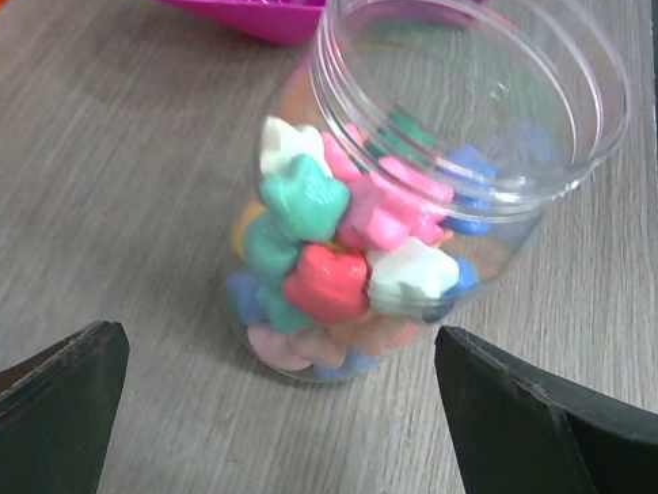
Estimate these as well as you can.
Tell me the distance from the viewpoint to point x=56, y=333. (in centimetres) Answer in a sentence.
Point x=56, y=333 appears at a camera distance of 17.6 centimeters.
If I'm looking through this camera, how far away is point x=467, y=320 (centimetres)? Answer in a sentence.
From the lens, point x=467, y=320 is about 22.8 centimeters away.
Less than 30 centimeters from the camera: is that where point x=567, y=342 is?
Yes
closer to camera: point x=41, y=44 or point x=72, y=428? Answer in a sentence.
Of point x=72, y=428 and point x=41, y=44, the one nearer the lens is point x=72, y=428.
